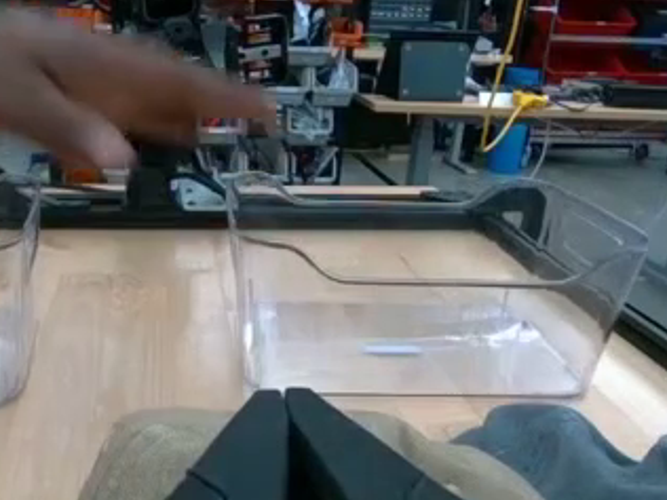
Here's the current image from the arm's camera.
1. Farther one, the surface at (317, 64) or the surface at (366, 359)? Use a full sentence.
Of the surface at (317, 64) and the surface at (366, 359), the camera is farther from the surface at (317, 64).
2. Check whether the distance from the camera to the surface at (632, 7) is below 3 m.
Nope.
3. How much distance separates the camera from the surface at (404, 256) in meters? Use a full sentence.
From the viewpoint of this photo, the surface at (404, 256) is 0.700 m away.
4. How far into the scene is the surface at (302, 41), counting from the camera in meters? Use a full sentence.
The camera is separated from the surface at (302, 41) by 2.250 m.
5. Roughly how far is the surface at (317, 64) from the surface at (302, 41) in the actual scene in meters? Use a full sentence.
The surface at (317, 64) and the surface at (302, 41) sit about 0.088 m from each other.
6. what depth is the surface at (486, 425) at
Answer in meters. Use a full sentence.
The distance between the lens and the surface at (486, 425) is 0.375 m.
7. How far does the surface at (70, 465) lie from the point of view of this shot in meters? Use a full sentence.
The surface at (70, 465) has a depth from the camera of 0.339 m.
